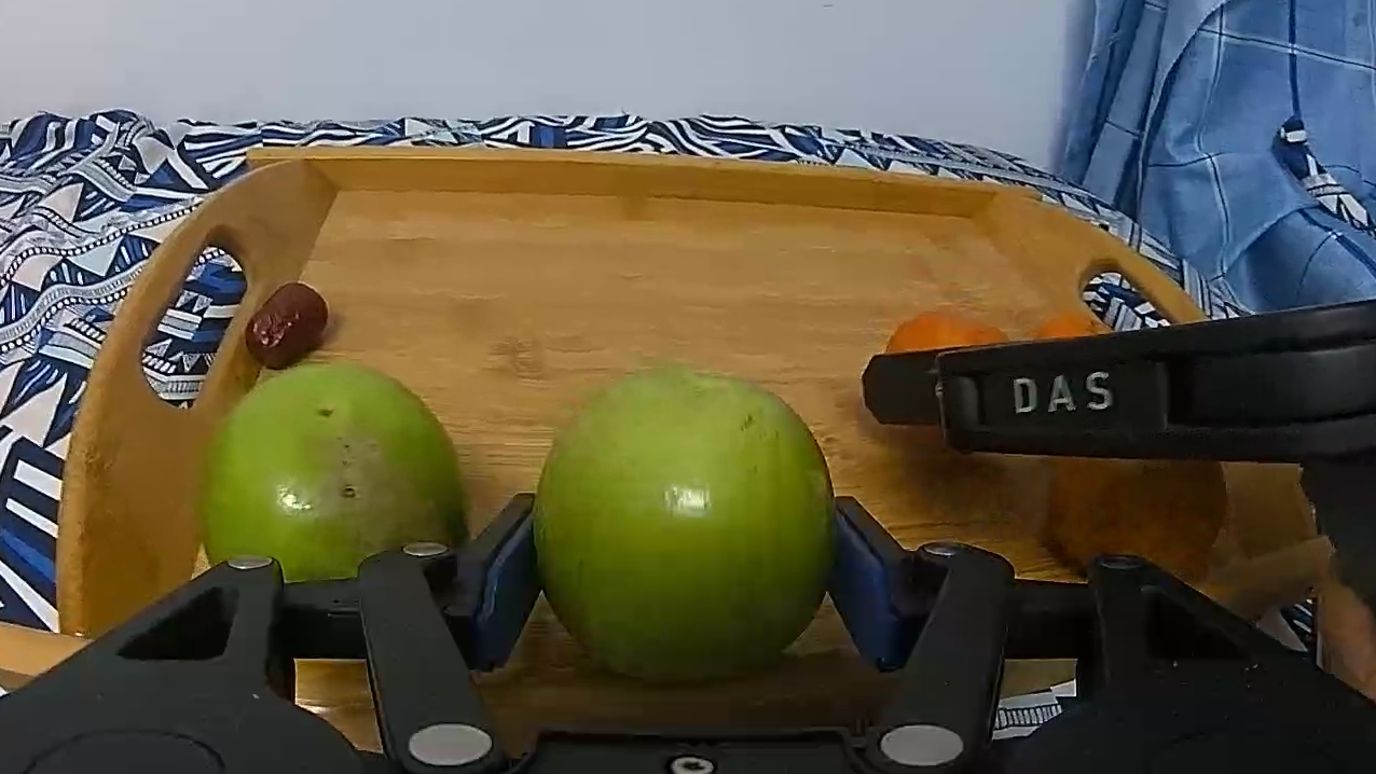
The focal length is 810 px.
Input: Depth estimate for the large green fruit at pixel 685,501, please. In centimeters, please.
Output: 11.6 centimeters
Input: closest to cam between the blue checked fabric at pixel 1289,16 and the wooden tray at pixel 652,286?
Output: The wooden tray
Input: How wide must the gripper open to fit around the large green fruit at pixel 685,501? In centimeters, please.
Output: 4.8 centimeters
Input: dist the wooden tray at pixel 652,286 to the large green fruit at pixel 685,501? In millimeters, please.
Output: 175 millimeters
